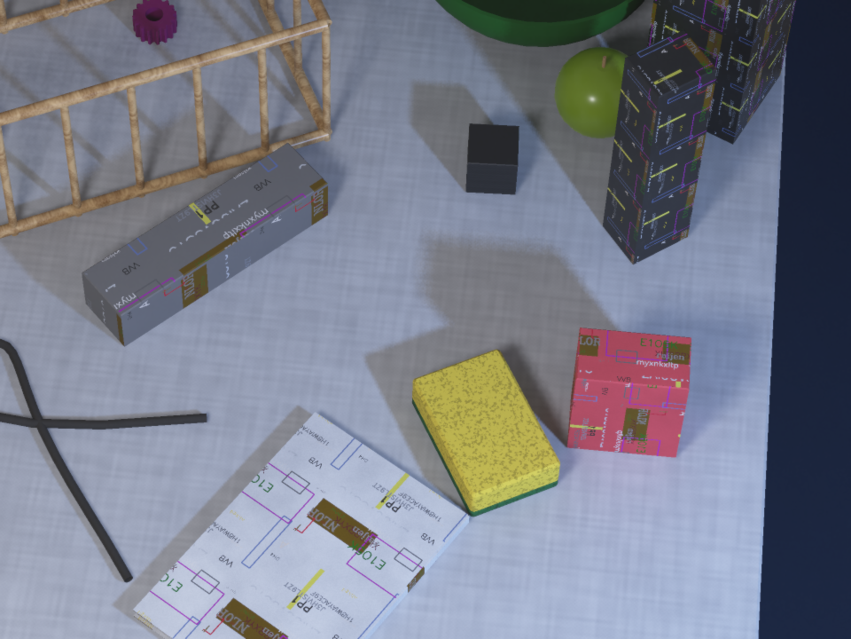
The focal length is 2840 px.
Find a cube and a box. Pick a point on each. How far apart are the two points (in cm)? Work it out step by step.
Cube: pixel (492, 159), depth ≈ 195.4 cm
Box: pixel (205, 244), depth ≈ 190.4 cm
Gap across the image ≈ 20.3 cm
Depth gap = 195.4 - 190.4 = 5.0 cm
Distance = √(gap across the image² + depth gap²) = √(20.3² + 5.0²) = 20.9 cm
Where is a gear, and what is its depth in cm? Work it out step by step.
Position in the image: (154, 21)
Edge pixels: (133, 22), (176, 22)
Size in the image = 176 - 133 = 43 px
Actual size ≈ 3.1 cm
Distance from the camera = focal length · actual size / size in the image = 2840 · 3.1 / 43 = 204.7 cm
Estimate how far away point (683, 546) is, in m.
1.832
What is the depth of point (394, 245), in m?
1.955
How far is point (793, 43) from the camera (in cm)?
298.1
